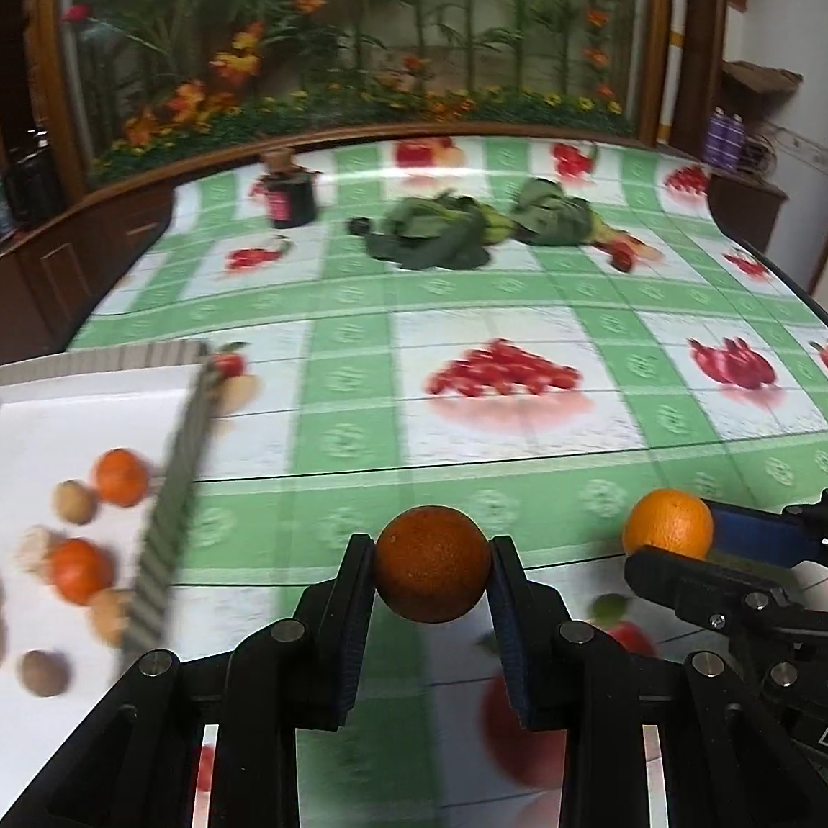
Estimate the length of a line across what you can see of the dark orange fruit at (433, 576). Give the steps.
True size ≈ 3.1 cm
Edges: (433, 505), (433, 623)
Size in the image = 623 - 505 = 118 px
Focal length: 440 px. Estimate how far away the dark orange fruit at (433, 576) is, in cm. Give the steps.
Distance from the camera = focal length × true size / size in the image = 440 × 3.1 / 118 = 11.6 cm
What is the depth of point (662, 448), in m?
0.23
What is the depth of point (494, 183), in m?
0.51
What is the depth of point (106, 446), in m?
0.22
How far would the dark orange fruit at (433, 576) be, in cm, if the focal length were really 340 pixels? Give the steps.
Distance from the camera = focal length × true size / size in the image = 340 × 3.1 / 118 = 8.9 cm
